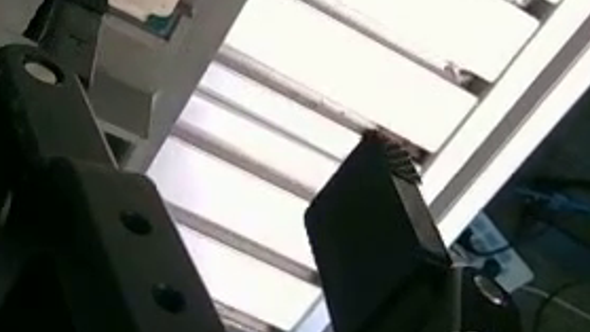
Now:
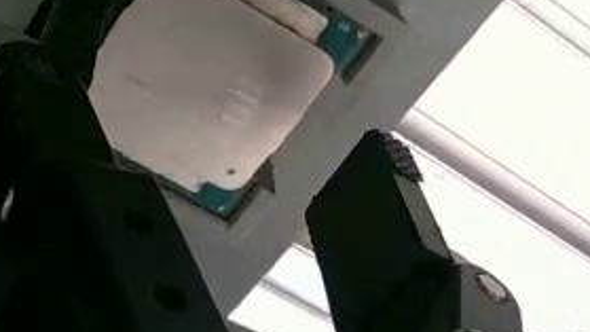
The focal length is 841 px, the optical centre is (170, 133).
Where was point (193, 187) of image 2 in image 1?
[142, 17]
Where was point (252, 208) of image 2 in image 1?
[179, 28]
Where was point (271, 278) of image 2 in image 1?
[206, 88]
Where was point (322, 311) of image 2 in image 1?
[242, 110]
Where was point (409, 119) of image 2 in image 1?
out of view
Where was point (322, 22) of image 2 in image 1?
out of view
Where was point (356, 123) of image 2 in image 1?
out of view
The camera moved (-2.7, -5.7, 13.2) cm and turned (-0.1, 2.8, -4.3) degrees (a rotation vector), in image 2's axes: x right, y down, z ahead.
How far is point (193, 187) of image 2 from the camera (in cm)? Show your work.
In image 1: (142, 17)
Lens distortion: small
Corrected for the turn = (142, 17) rotated by (0.1, -2.8, 4.3) degrees = (110, 12)
Shift in y = 12 - 187 = -175 px
Pixels from centre = 12 - 133 = -121 px
Depth = (focal length · move down - pixels from centre · move ahead) / shift = (841 · (-5.7) - (-121) · 13.2) / (-175) = (-4793.7 - (-1597.2)) / (-175) = -3196.5 / (-175) = 18.3 cm
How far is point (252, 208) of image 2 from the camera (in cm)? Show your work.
In image 1: (179, 28)
Lens distortion: small
Corrected for the turn = (179, 28) rotated by (0.1, -2.8, 4.3) degrees = (146, 26)
Shift in y = 26 - 208 = -182 px
Pixels from centre = 26 - 133 = -107 px
Depth = (focal length · move down - pixels from centre · move ahead) / shift = (841 · (-5.7) - (-107) · 13.2) / (-182) = (-4793.7 - (-1412.4)) / (-182) = -3381.3 / (-182) = 18.6 cm
